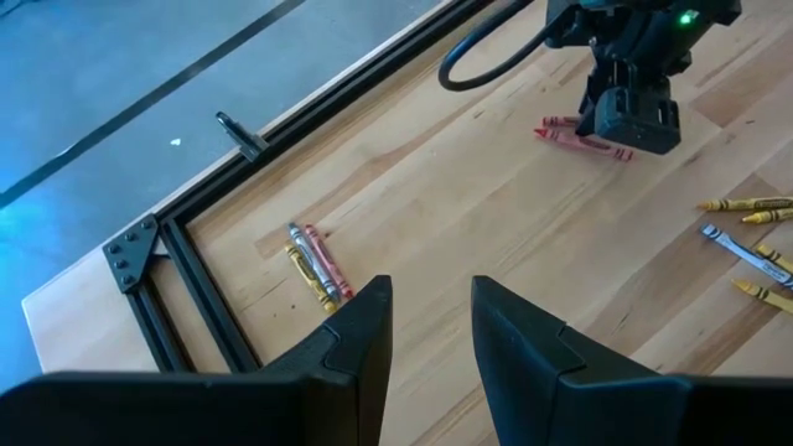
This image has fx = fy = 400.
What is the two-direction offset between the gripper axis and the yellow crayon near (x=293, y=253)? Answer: Left 11.4 centimetres; down 10.2 centimetres.
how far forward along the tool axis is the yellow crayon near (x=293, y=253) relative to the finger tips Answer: 26.1 centimetres.
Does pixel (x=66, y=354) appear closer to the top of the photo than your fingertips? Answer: No.
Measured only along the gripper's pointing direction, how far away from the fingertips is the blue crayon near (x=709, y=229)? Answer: 22.2 centimetres.
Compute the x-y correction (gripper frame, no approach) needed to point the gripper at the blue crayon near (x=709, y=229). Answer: Right 25.4 centimetres; down 6.3 centimetres.
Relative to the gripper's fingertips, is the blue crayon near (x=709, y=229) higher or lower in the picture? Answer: Higher.
